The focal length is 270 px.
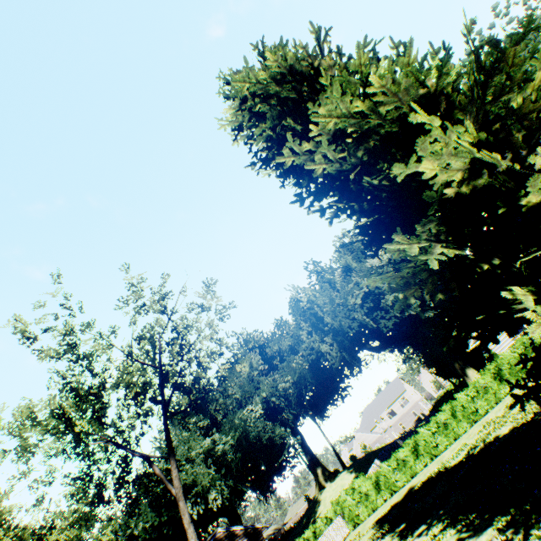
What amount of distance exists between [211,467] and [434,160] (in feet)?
142

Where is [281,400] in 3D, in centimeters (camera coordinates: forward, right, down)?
(4144, 162, 1988)

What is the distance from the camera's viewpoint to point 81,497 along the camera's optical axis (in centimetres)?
1786

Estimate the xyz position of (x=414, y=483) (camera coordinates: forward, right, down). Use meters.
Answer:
(19.28, 10.27, 15.15)

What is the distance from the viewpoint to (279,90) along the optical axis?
11.1m

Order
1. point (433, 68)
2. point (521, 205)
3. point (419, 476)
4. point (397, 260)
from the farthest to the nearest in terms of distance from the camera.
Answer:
1. point (397, 260)
2. point (419, 476)
3. point (433, 68)
4. point (521, 205)

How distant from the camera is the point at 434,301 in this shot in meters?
7.15

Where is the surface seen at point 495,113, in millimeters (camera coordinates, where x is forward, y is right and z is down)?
(5824, 4850, -3376)

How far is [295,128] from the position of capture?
36.8 ft

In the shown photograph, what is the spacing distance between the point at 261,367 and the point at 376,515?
111 ft

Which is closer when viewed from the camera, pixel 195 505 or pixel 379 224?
pixel 379 224

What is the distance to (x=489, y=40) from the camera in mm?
4984

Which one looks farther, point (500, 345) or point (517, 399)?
point (500, 345)

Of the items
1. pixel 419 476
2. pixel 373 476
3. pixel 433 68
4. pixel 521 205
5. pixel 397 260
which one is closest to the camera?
pixel 521 205

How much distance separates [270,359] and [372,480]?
32.0 m

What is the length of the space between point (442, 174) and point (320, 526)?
39825 millimetres

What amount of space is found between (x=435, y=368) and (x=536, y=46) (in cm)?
5975

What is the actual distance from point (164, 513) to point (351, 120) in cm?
4112

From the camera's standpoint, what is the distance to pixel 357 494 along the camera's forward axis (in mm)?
22922

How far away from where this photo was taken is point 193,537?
16.8m

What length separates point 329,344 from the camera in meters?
34.2

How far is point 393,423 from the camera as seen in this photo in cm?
7481

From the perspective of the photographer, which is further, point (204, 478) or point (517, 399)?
point (204, 478)
